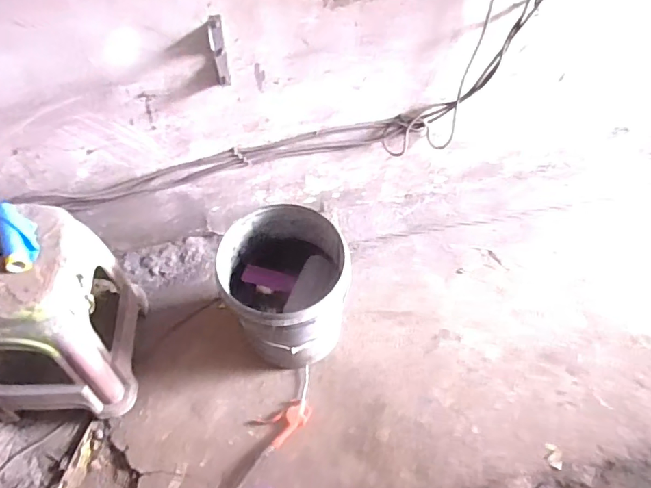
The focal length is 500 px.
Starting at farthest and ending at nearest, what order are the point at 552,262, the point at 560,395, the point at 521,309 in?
the point at 552,262 → the point at 521,309 → the point at 560,395

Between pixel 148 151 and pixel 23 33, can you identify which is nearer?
pixel 23 33

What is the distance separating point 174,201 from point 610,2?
122.6 centimetres

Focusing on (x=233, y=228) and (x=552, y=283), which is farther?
(x=552, y=283)

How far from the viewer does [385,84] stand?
1.338m

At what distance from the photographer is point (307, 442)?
121.0 cm

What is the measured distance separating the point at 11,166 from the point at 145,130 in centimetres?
34.4

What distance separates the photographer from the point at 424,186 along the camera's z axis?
5.600 ft

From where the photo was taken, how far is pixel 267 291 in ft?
4.121

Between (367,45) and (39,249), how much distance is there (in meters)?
0.871

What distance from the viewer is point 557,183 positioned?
172.8 cm

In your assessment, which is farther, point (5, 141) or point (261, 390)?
point (261, 390)

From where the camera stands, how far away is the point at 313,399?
4.261 feet

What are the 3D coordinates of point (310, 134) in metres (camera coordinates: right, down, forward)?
(-0.047, -0.294, 1.377)

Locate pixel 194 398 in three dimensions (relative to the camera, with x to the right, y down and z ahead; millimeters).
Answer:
(-365, 429, 1322)

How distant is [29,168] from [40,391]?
55.9 centimetres

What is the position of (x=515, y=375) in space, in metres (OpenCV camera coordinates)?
(0.497, 0.353, 1.342)

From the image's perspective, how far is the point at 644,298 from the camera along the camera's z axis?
157.8 cm

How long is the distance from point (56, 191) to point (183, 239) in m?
0.413

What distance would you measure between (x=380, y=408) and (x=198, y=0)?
3.436 ft

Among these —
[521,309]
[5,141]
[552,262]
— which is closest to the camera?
[5,141]

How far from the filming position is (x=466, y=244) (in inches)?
62.89

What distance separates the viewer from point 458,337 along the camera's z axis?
1.412 m
